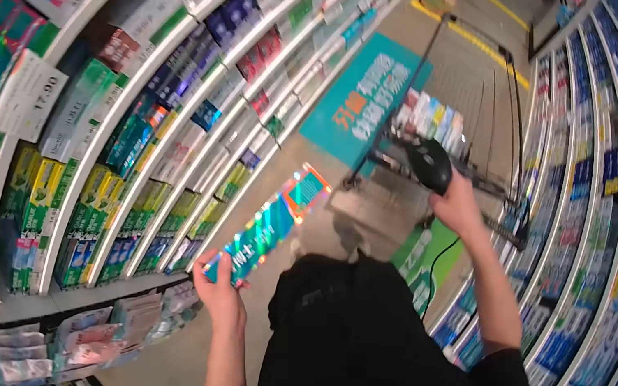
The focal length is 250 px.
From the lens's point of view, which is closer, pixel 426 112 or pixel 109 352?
pixel 109 352

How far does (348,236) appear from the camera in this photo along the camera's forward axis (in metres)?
1.410

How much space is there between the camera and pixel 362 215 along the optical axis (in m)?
1.429

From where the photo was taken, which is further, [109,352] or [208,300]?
[109,352]

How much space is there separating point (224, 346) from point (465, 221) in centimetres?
39.9

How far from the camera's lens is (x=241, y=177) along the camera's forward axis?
1.281 metres

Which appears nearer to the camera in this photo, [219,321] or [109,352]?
[219,321]

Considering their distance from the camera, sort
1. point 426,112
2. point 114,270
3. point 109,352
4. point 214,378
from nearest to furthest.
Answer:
point 214,378 → point 109,352 → point 114,270 → point 426,112

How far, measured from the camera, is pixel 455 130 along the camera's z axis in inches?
36.22

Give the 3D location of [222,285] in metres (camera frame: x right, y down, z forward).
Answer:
(-0.119, 0.131, 0.325)

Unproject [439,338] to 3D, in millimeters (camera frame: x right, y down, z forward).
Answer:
(716, 766, 1054)

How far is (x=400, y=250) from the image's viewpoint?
4.528 feet

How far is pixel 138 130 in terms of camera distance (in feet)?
1.865

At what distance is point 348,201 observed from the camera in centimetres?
143.7

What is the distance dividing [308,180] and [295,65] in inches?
35.31

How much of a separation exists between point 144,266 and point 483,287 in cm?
121.7

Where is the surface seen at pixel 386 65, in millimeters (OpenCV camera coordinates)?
(557, -886, 1559)

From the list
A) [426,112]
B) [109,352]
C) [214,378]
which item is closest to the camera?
[214,378]

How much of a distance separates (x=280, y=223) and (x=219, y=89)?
587mm

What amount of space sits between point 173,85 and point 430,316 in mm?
1598

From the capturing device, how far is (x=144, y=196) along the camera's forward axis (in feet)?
2.322

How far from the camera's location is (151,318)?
2.681 feet

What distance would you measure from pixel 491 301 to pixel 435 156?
247mm
